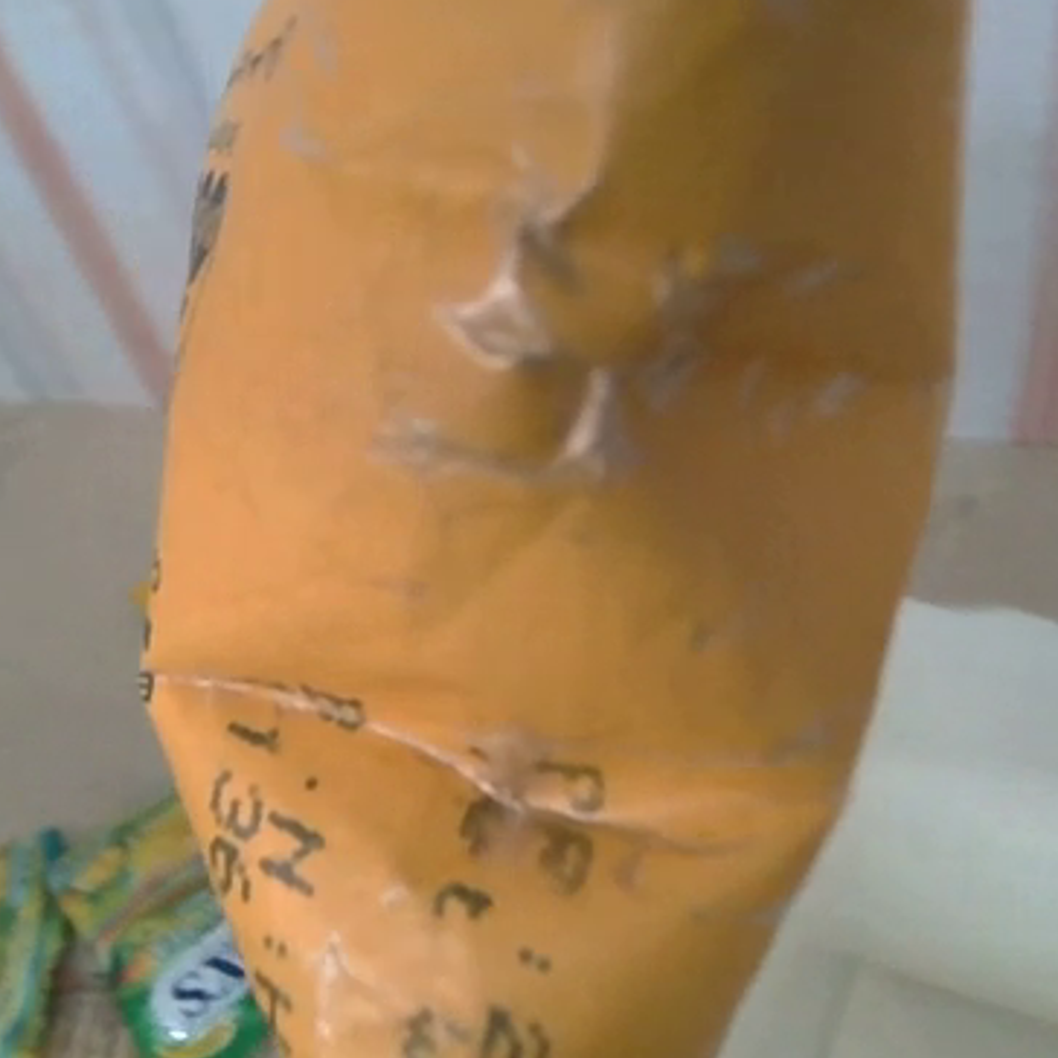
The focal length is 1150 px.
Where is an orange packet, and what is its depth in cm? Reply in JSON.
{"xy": [565, 379], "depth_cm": 6.2}
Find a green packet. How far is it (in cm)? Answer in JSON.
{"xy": [132, 890], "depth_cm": 58.4}
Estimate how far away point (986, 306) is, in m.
0.623
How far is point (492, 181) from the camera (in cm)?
6.1
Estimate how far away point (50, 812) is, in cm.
67.6
